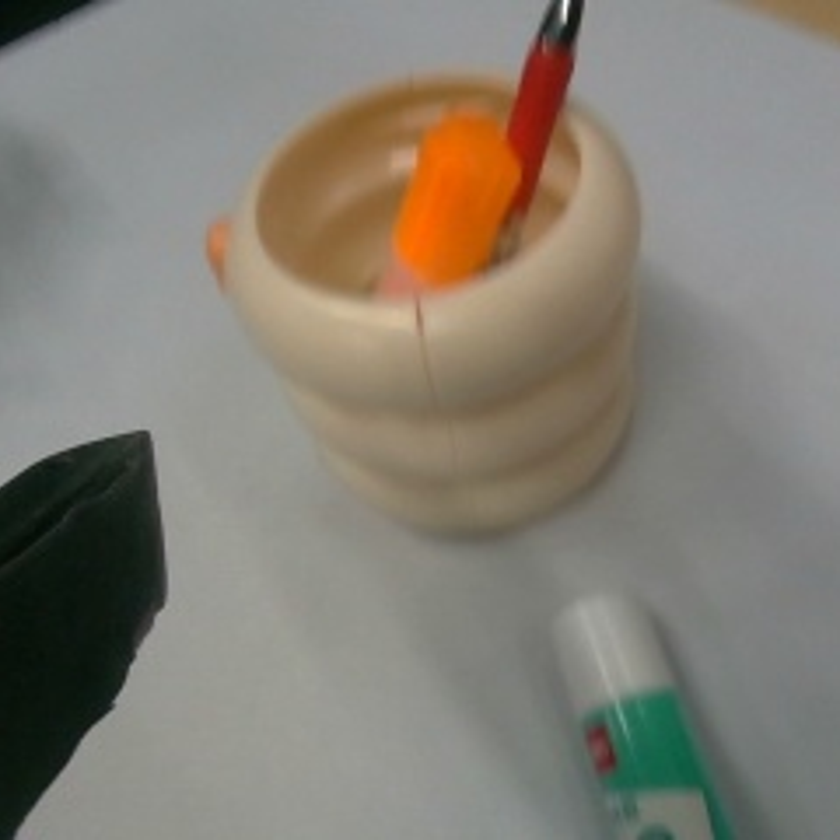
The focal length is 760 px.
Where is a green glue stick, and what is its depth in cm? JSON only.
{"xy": [663, 806], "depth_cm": 16.3}
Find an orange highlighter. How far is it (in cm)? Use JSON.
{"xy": [467, 169], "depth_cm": 17.8}
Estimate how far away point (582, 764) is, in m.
0.193
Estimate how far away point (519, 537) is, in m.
0.230
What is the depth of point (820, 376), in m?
0.243
